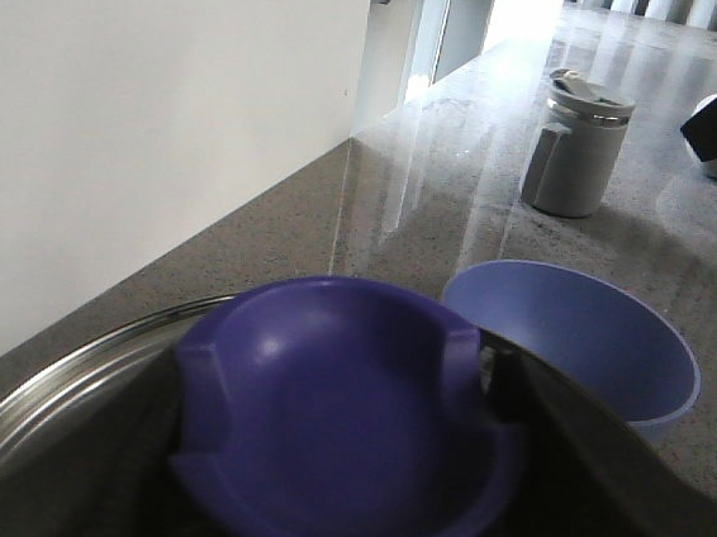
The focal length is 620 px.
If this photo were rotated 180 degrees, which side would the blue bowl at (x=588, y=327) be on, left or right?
left
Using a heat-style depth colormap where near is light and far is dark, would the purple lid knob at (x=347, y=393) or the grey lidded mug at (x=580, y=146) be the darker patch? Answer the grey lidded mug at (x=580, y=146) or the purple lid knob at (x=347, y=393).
the grey lidded mug
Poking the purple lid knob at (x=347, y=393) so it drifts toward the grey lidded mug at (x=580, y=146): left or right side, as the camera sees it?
left
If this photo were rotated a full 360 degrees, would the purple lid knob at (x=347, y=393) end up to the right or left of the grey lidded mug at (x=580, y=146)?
left
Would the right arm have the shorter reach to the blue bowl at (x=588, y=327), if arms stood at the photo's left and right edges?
yes
